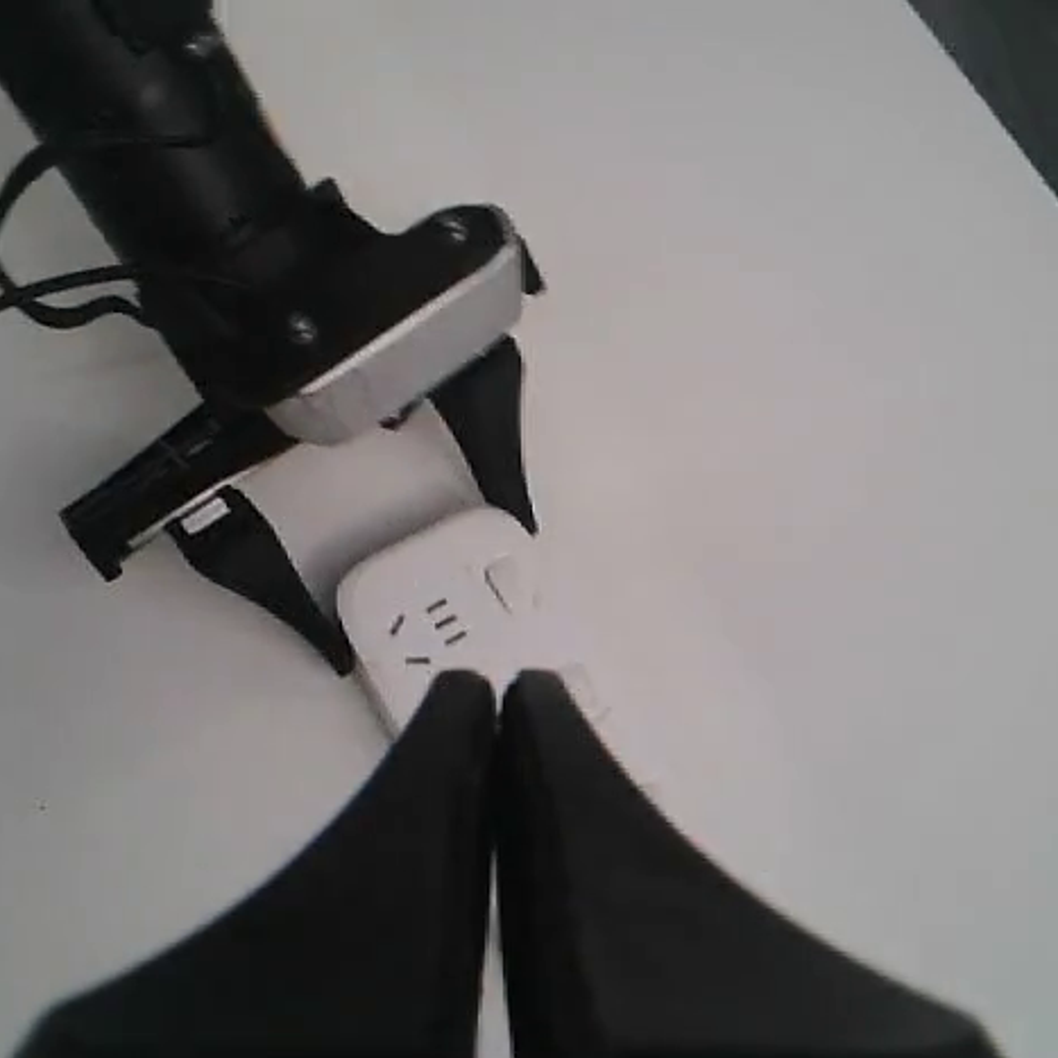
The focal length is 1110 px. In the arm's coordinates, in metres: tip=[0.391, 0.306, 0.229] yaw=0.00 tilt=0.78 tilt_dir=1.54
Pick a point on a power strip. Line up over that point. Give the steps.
Power strip: at (451, 599)
Where the gripper would land: (439, 939)
Gap right in the image ≈ 0.000 m
Gap up in the image ≈ 0.098 m
Image right, in the arm's axes = (cos(yaw), sin(yaw)) = (cos(0.00), sin(0.00)) = (1.000, 0.000)
Image up, in the arm's axes = (-sin(yaw), cos(yaw)) = (0.000, 1.000)
Move = gap right * image right + gap up * image up = 0.000 * (1.000, 0.000) + 0.098 * (0.000, 1.000) = (0.000, 0.098) m
New position = tip + move = (0.391, 0.306) + (0.000, 0.098) = (0.391, 0.404) m
Length of the move = sqrt(0.000^2 + 0.098^2) = 0.098 m
Lined up before the move (within 0.02 m)? 0.098 >= 0.02, so no
